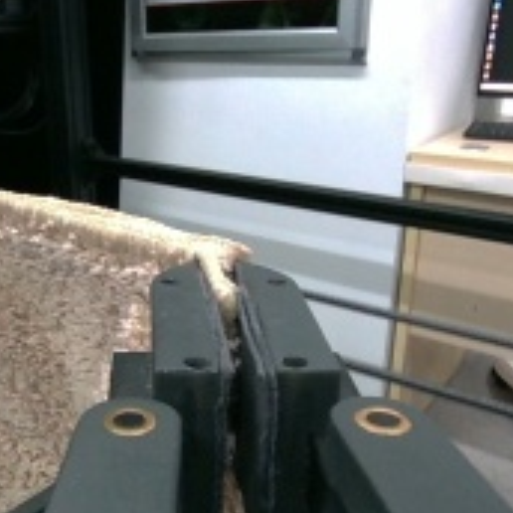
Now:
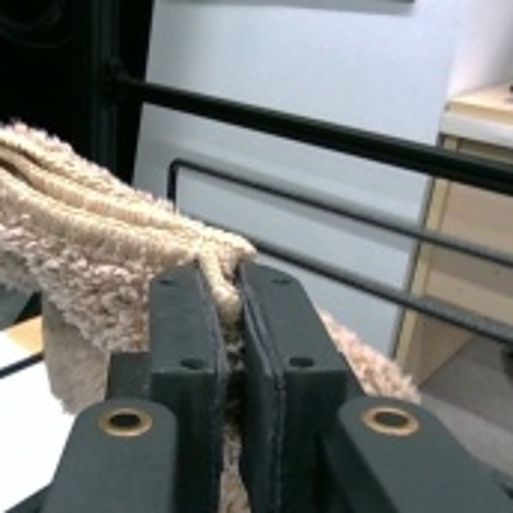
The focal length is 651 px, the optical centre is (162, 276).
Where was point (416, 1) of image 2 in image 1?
[367, 64]
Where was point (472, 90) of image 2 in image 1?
[429, 140]
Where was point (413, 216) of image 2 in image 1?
[389, 262]
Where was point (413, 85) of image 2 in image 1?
[373, 140]
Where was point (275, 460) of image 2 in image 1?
on the gripper
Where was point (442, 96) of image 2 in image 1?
[403, 149]
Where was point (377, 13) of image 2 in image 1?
[333, 77]
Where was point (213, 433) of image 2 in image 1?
on the gripper
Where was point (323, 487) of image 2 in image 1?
on the gripper
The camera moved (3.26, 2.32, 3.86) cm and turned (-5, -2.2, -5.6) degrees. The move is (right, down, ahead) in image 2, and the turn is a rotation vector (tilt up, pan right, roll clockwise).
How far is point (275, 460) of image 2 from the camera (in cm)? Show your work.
In image 1: it moves with the camera, so can't triangulate
Depth by eye ≈ 7.8 cm
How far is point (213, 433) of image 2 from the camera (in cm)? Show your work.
In image 1: it moves with the camera, so can't triangulate
Depth by eye ≈ 7.7 cm
